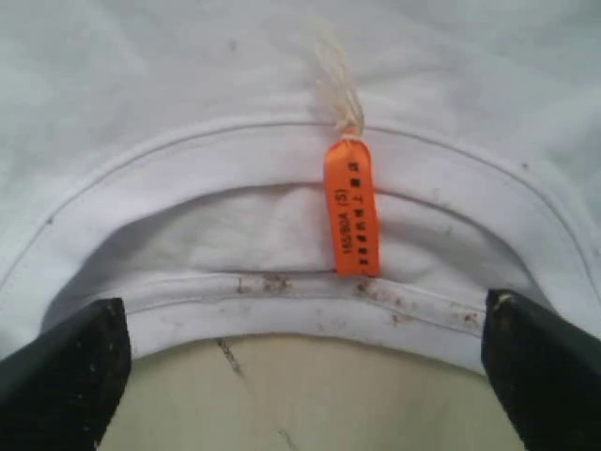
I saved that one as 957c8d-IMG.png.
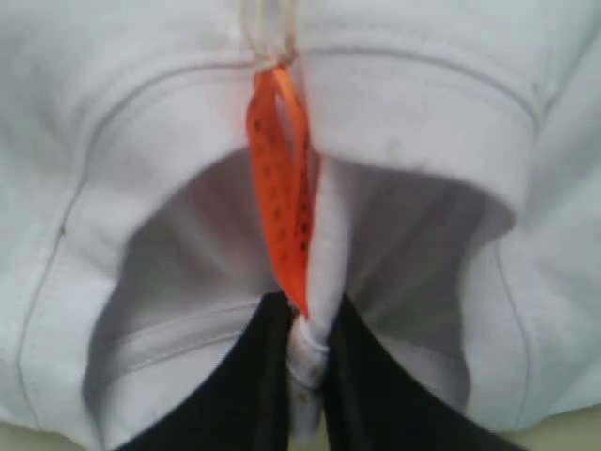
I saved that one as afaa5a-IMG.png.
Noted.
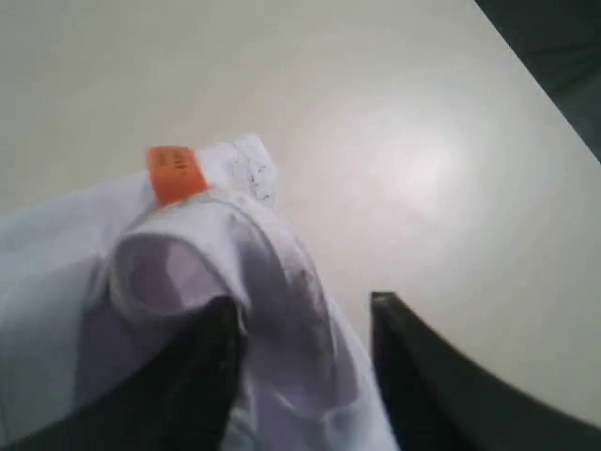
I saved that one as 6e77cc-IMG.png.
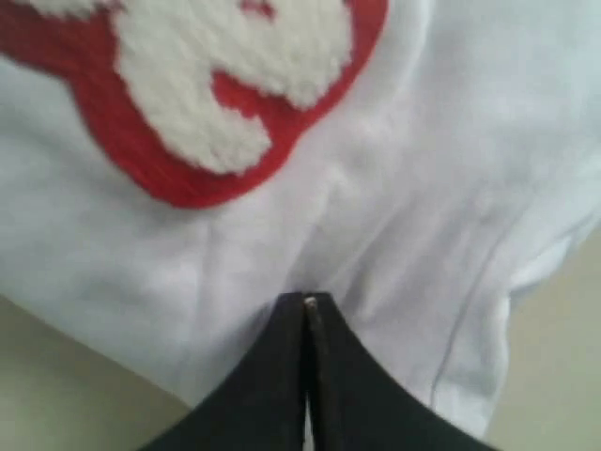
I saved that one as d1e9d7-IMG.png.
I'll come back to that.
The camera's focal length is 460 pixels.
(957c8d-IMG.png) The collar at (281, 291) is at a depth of 0.156 meters.
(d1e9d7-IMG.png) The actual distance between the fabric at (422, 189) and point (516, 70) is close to 0.040 meters.
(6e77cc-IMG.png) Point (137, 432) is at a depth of 0.063 meters.
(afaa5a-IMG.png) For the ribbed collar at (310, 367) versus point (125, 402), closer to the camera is the ribbed collar at (310, 367).
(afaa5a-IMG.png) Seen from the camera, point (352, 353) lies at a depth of 0.085 meters.
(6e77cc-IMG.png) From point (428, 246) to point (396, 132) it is 0.099 meters.
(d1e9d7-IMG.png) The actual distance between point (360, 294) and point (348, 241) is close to 0.016 meters.
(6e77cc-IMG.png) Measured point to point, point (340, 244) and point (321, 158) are 0.063 meters apart.
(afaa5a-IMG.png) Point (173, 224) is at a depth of 0.113 meters.
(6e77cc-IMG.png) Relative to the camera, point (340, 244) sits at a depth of 0.294 meters.
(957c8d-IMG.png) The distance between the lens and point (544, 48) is 0.135 meters.
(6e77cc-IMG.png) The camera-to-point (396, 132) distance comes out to 0.378 meters.
